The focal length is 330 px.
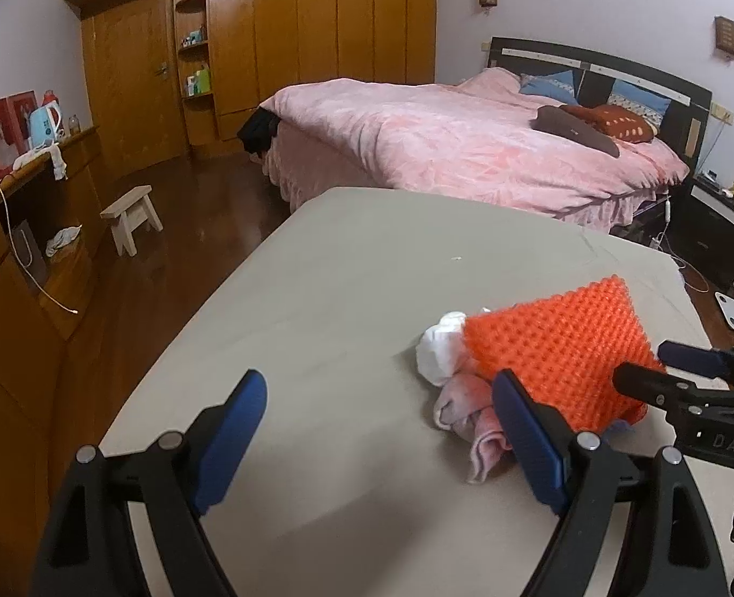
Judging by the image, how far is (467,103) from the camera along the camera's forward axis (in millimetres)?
1272

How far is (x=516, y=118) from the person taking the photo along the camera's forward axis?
107.4 centimetres

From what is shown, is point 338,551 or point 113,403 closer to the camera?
point 338,551

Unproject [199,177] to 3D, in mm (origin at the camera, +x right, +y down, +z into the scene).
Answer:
(-1298, -911, 2182)

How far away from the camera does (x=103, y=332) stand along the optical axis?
93.6cm

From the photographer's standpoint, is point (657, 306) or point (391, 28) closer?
point (657, 306)

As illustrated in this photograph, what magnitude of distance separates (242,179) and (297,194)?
109.5 cm

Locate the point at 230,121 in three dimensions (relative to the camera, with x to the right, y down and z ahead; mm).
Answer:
(-1228, -1555, 2452)

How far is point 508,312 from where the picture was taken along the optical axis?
193mm

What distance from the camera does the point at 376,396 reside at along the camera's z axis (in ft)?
0.741

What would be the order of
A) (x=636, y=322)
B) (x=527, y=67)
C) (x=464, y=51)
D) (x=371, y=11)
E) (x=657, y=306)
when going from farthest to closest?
(x=464, y=51) > (x=371, y=11) > (x=527, y=67) > (x=657, y=306) > (x=636, y=322)

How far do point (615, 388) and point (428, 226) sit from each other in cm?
30.1

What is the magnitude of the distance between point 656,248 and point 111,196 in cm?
319.8

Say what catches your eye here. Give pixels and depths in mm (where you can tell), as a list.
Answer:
- pink-covered bed (458, 141): 631 mm
- orange net (556, 346)
- long wooden sideboard (29, 237)
- white tissue wad (440, 350): 209 mm
- pink tissue wad (465, 408): 181 mm
- small stool (132, 217): 1349 mm

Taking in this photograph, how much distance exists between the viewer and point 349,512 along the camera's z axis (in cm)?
16.3

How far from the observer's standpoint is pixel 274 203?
5.579 feet

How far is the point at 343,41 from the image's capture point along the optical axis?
241.5 centimetres

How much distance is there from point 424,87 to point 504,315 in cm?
207.7
